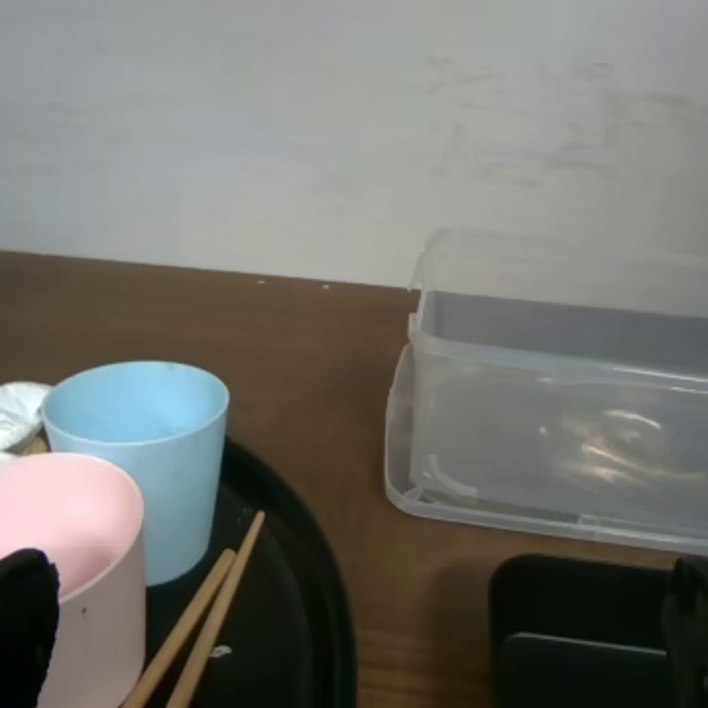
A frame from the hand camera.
Relative to the gripper, is the blue cup at (136,413) positioned on the left or the right in this image? -> left
Would the fingertips stop short of the blue cup at (136,413) with the gripper advancing 400 mm? -> no
i want the blue cup at (136,413) where the pink cup at (54,502) is. how far left/right, up/down and forward/back in camera terms? -> left: 9 mm, then down: 28 mm, then back: 66 mm
